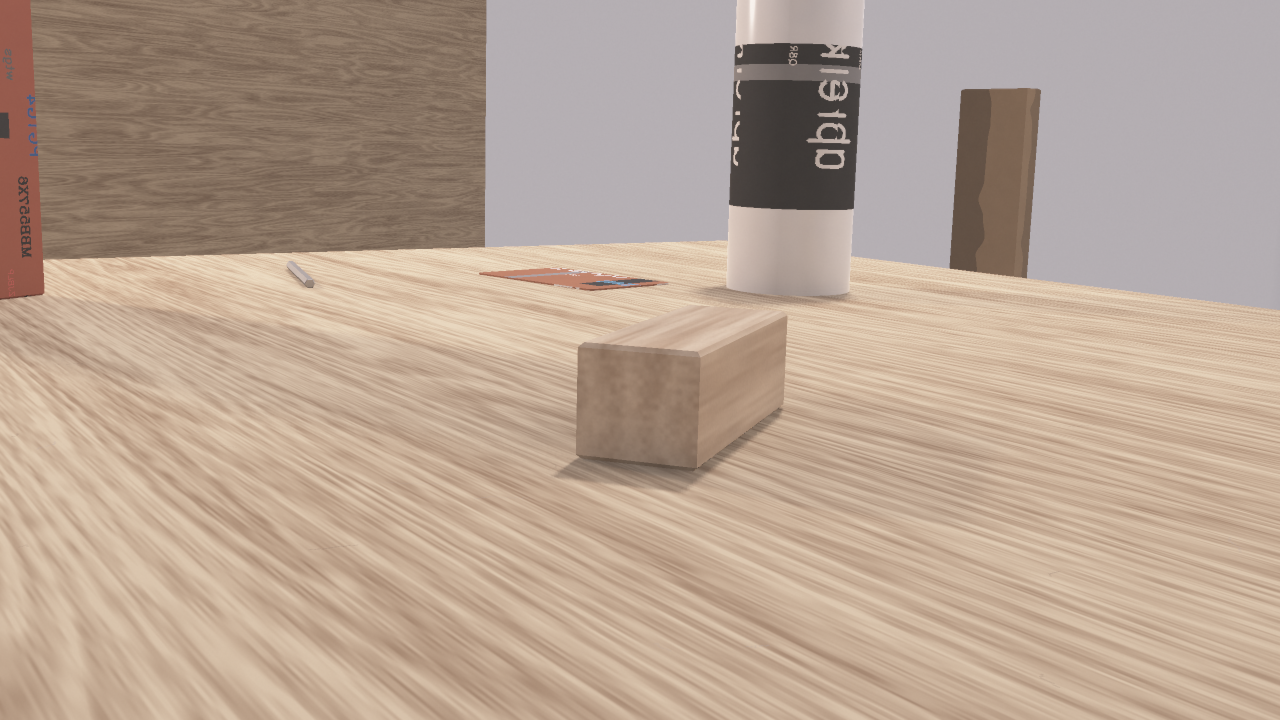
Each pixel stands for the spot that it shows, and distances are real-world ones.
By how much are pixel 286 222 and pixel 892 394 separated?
4.50 metres

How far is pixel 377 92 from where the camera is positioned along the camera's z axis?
198.58 inches

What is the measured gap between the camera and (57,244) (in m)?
3.79

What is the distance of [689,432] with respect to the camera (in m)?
0.28

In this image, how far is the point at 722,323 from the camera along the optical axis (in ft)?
1.06

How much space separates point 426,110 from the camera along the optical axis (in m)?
5.34

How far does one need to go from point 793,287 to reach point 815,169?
2.18 inches

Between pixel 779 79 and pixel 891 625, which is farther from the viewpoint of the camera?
pixel 779 79

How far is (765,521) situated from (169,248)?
422.3cm

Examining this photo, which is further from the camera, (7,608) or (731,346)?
(731,346)

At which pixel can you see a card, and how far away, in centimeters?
[574, 279], 65.1 centimeters

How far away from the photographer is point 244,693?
0.547 feet

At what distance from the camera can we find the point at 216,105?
4294 millimetres

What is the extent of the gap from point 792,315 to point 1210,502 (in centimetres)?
28.3

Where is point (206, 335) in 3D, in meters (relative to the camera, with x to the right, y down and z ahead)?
(-0.149, -0.008, 0.451)

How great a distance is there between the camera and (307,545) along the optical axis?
0.744ft

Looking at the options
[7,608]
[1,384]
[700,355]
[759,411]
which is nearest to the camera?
[7,608]

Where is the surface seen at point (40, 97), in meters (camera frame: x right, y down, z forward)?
(-1.682, -0.737, 3.686)
